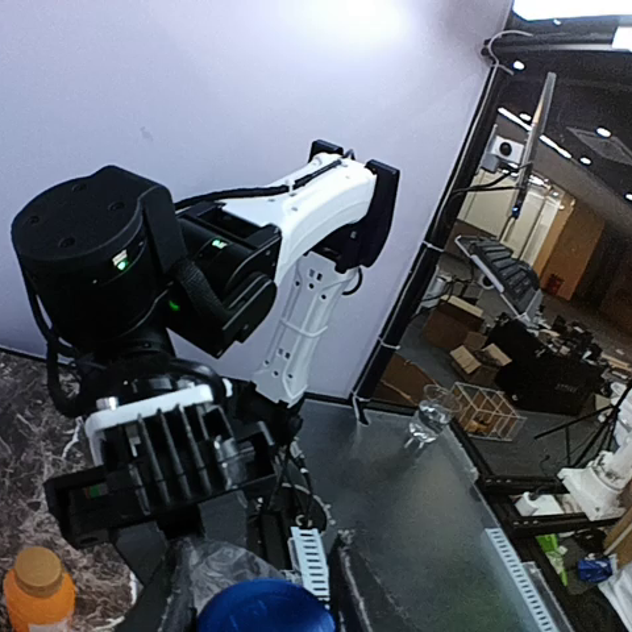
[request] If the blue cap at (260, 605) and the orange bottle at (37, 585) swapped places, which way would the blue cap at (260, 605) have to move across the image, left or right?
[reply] left
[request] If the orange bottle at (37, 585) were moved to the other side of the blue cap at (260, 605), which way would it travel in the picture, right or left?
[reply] right
